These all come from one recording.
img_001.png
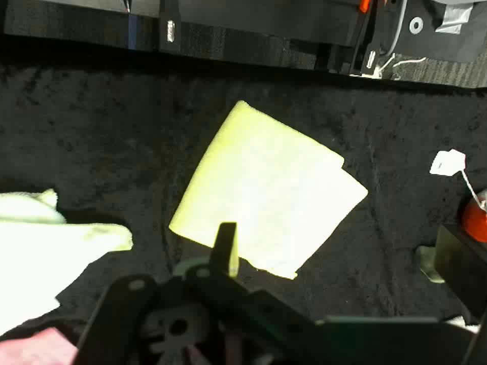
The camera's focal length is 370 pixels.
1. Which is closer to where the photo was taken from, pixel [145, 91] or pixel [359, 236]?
Pixel [145, 91]
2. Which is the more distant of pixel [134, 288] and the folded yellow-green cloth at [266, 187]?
The folded yellow-green cloth at [266, 187]
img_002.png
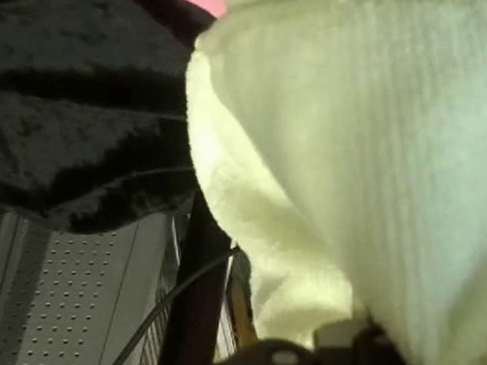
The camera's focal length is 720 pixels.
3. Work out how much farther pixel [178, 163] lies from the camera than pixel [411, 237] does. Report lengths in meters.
~0.341 m
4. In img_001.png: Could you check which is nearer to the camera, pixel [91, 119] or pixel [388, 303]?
Pixel [91, 119]
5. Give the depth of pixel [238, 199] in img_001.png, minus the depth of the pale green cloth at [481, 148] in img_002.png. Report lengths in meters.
0.294 m
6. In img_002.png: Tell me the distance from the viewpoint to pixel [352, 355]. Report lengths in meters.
~0.124 m
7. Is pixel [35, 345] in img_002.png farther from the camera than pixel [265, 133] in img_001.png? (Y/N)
Y
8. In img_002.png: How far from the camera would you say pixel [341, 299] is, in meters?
~0.150 m
